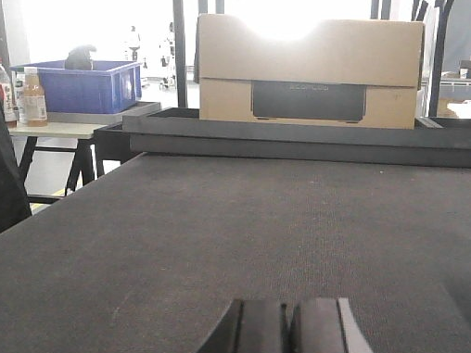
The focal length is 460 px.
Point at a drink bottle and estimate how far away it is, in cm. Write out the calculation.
Pixel: (34, 97)
Edges: (29, 67), (36, 125)
Size in the image = √((36 − 29)² + (125 − 67)²) = 58 px
True size ≈ 20.3 cm
Depth = focal length × true size ÷ size in the image = 460 × 20.3 ÷ 58 = 161.0 cm
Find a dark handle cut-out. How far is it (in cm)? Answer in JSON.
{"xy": [310, 102], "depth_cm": 102.5}
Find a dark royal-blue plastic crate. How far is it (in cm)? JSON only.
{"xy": [82, 84], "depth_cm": 162.1}
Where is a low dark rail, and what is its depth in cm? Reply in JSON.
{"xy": [365, 139], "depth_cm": 101.2}
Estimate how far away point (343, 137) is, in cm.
101.2
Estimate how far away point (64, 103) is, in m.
1.65
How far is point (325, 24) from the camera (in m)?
0.98
